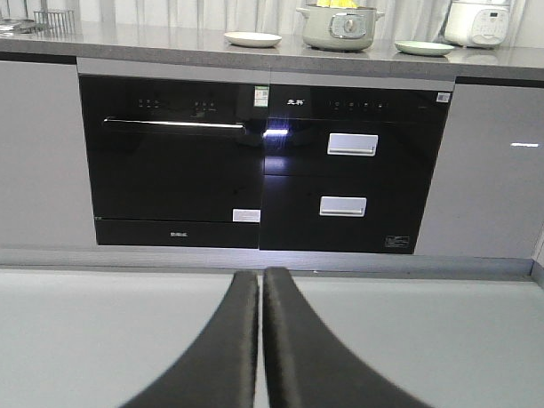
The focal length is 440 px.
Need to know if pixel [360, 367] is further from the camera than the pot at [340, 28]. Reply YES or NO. NO
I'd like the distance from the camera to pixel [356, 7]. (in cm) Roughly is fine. 152
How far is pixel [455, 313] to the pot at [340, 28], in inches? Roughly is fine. 41
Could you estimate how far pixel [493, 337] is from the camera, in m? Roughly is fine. 1.47
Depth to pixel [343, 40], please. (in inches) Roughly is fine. 55
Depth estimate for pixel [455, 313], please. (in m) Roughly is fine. 1.57
